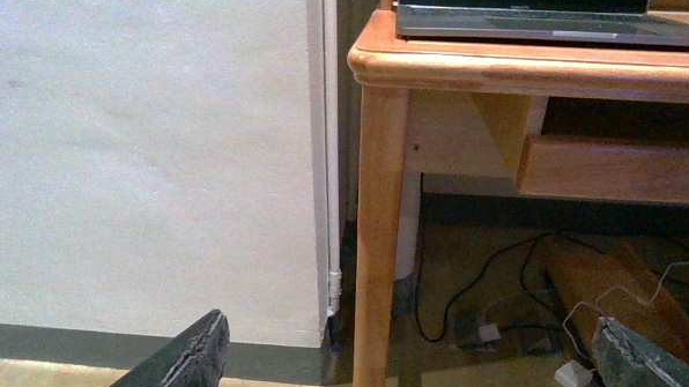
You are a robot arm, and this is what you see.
### From the fingertips, how far forward (along the gripper axis) is the desk leg in mm?
288 millimeters

